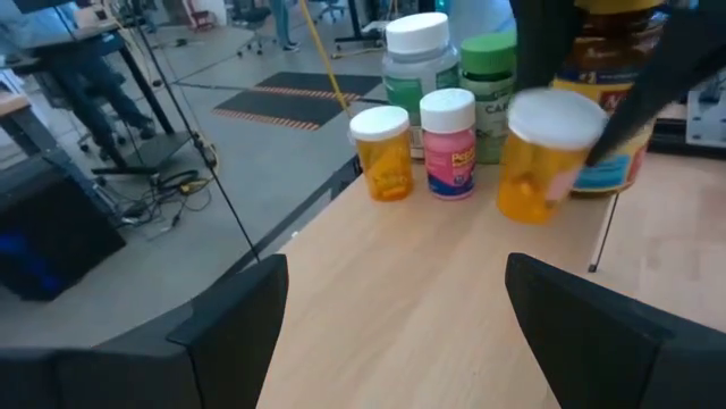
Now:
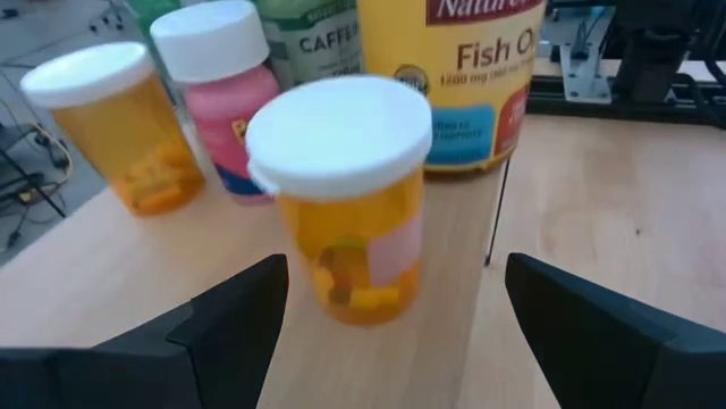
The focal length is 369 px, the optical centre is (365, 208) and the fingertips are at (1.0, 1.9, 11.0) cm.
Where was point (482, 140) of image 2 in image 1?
[618, 173]
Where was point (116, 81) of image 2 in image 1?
[396, 130]
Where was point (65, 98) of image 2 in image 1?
[370, 138]
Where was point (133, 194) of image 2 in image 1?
[378, 188]
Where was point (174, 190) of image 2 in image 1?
[402, 188]
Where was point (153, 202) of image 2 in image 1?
[389, 194]
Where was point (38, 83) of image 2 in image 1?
[356, 127]
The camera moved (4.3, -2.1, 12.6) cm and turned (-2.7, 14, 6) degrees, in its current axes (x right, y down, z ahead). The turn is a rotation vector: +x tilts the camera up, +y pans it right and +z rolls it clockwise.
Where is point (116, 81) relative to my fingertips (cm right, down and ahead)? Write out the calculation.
In image 1: (396, 130)
Lens distortion: small
Without the rotation = (396, 130) rotated by (2.7, -14, -6) degrees = (296, 112)
Disparity in x = 296 − 116 = 180 px
Pixels from centre = 296 − 365 = -69 px
Depth = (focal length × move right − pixels from centre × move ahead) ÷ disparity = (369 × 4.3 − (-69) × 12.6) ÷ 180 = (1586.7 − (-869.4)) ÷ 180 = 2456.1 ÷ 180 = 13.6 cm
Right of the camera ≈ -9.3 cm
Down from the camera ≈ -4.8 cm
From the fingertips = (right, down, depth) − fingertips = (-9.3, -4.8, 13.6) − (1.0, 1.9, 11.0) = (-10.3, -6.7, 2.6) cm
Is that point where the fingertips would close? no
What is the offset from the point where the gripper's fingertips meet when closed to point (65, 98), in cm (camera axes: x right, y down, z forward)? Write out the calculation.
In image 1: (370, 138)
Lens distortion: small
Without the rotation = (370, 138) rotated by (2.7, -14, -6) degrees = (269, 122)
Disparity in x = 269 − 65 = 204 px
Pixels from centre = 269 − 365 = -96 px
Depth = (focal length × move right − pixels from centre × move ahead) ÷ disparity = (369 × 4.3 − (-96) × 12.6) ÷ 204 = (1586.7 − (-1209.6)) ÷ 204 = 2796.3 ÷ 204 = 13.7 cm
Right of the camera ≈ -11.3 cm
Down from the camera ≈ -4.1 cm
From the fingertips = (right, down, depth) − fingertips = (-11.3, -4.1, 13.7) − (1.0, 1.9, 11.0) = (-12.3, -6.0, 2.7) cm
Is that point where the fingertips would close? no
